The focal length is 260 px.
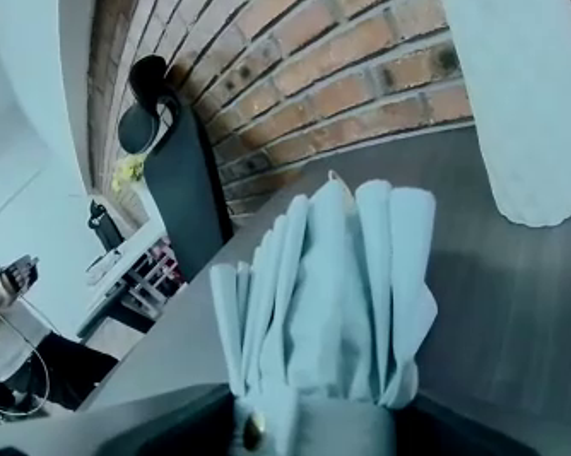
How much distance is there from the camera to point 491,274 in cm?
13.4

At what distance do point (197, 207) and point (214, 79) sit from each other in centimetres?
29.5

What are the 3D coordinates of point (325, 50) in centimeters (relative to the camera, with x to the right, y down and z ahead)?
(5.6, -27.9, 36.4)

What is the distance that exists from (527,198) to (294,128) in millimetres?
451

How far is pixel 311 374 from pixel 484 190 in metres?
0.23

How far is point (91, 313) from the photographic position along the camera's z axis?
2.647 feet

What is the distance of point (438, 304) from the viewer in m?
0.14

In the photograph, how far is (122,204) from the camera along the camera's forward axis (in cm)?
294.5

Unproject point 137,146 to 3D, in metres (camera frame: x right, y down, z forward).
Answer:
(-0.442, -0.251, 0.721)

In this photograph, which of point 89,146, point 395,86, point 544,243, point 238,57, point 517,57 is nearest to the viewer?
point 517,57

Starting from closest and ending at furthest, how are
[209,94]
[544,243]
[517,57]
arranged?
[517,57] < [544,243] < [209,94]

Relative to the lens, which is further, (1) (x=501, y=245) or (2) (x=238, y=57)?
(2) (x=238, y=57)

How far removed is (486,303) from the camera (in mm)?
123

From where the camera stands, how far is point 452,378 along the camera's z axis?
0.340 feet

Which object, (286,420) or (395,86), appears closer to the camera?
(286,420)

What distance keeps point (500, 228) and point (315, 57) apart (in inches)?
14.75

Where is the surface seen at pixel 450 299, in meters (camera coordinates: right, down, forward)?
(0.106, 0.044, 0.140)

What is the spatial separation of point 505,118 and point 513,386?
14.8cm

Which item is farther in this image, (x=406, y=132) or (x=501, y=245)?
(x=406, y=132)

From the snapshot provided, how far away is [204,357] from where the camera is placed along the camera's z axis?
23.4 cm

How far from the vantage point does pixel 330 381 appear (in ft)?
0.22

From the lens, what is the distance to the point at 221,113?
624 mm

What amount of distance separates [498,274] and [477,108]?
0.11 m
